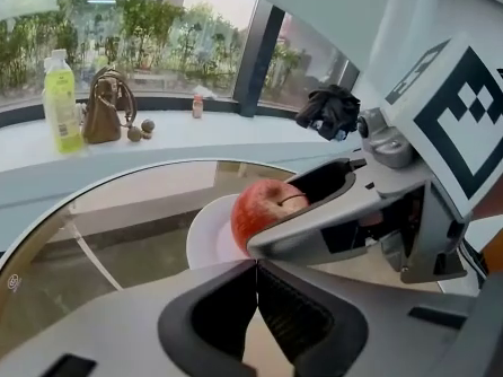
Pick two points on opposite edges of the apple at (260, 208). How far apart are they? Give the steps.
Physical span ~ 7.1 cm
Endpoints: (233, 231), (291, 185)
Span in the image = sqrt((291 - 233)**2 + (231 - 185)**2) = 74 px
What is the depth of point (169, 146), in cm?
45.4
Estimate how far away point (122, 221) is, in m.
0.167
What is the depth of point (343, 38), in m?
0.846
